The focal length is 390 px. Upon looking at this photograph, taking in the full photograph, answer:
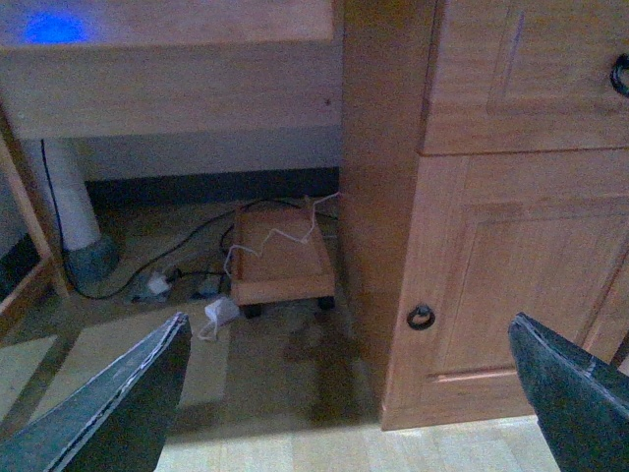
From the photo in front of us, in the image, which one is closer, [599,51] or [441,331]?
[599,51]

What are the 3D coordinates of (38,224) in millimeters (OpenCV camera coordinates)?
(-676, -39, 949)

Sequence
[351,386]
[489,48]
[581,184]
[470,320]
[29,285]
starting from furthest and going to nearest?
[29,285], [351,386], [470,320], [581,184], [489,48]

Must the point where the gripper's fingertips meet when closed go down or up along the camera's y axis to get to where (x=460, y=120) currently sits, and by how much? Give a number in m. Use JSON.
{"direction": "up", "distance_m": 0.148}

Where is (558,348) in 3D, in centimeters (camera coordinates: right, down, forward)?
(5.3, 2.3, 8.4)

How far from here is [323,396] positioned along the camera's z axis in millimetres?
771

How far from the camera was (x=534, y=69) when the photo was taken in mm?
387

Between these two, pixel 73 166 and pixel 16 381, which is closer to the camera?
pixel 16 381

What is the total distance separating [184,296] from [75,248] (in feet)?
1.113

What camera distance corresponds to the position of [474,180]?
450mm

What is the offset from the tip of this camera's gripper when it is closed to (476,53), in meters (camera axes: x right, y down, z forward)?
(0.148, -0.203, 0.274)

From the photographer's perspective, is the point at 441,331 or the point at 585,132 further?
the point at 441,331

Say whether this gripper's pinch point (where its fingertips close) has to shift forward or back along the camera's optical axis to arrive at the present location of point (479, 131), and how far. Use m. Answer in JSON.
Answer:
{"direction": "forward", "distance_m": 0.315}

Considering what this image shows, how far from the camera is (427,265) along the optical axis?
518 mm

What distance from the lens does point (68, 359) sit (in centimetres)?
90.2

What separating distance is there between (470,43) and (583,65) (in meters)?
0.124

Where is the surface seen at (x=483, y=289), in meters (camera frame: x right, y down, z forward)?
(0.237, 0.069, 0.550)

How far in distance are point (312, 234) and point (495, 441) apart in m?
0.657

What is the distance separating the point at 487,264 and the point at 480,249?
30 millimetres

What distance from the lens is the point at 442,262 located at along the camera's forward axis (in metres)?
0.516

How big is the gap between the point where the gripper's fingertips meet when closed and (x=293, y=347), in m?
0.824

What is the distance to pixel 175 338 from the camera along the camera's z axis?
0.297 feet

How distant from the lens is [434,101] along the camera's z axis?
1.288 ft

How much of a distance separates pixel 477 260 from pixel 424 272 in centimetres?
7.2

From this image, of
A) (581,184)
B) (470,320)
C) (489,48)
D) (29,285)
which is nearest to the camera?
(489,48)

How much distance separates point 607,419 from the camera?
0.234 feet

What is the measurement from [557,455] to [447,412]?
67.8 cm
